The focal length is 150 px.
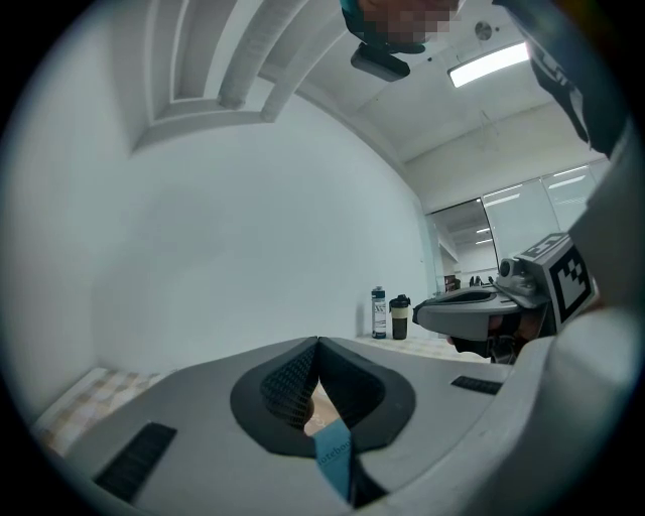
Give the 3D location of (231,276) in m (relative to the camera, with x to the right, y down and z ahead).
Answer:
(-0.288, 0.063, 0.435)

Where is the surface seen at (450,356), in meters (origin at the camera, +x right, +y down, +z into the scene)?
(0.440, 0.342, 0.370)

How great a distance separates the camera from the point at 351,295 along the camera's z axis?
0.748 m

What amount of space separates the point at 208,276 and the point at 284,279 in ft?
0.846

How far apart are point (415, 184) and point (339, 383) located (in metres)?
3.258

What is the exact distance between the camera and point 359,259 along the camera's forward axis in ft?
2.768

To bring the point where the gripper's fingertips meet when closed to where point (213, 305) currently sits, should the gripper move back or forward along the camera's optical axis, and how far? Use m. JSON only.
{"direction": "forward", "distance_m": 0.274}

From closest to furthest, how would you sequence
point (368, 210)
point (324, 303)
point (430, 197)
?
point (324, 303) → point (368, 210) → point (430, 197)

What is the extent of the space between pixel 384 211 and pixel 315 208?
0.752m

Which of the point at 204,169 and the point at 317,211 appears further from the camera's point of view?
the point at 317,211

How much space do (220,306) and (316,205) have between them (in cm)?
59.2

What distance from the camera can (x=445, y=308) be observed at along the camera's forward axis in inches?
4.73

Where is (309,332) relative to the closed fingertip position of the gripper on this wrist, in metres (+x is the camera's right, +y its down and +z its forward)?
(-0.058, 0.248, 0.456)

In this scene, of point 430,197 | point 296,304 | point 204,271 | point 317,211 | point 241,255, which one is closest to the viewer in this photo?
point 204,271

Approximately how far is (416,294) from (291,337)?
4.371ft

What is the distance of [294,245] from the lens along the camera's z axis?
23.74 inches

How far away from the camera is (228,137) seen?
49.0 cm

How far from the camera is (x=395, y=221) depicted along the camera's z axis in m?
1.312

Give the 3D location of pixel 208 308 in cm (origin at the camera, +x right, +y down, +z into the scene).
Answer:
(-33.8, 15.5, 37.3)

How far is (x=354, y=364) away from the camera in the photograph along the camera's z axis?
0.207ft

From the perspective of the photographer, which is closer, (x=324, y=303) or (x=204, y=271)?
(x=204, y=271)

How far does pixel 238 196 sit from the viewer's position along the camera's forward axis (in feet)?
1.612

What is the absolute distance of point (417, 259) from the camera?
5.005 feet

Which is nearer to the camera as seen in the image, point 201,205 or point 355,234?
point 201,205

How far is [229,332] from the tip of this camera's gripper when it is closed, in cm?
44.6

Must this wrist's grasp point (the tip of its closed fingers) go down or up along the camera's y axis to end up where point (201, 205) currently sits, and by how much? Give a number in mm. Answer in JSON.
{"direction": "up", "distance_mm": 224}

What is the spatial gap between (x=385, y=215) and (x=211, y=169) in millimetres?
1201
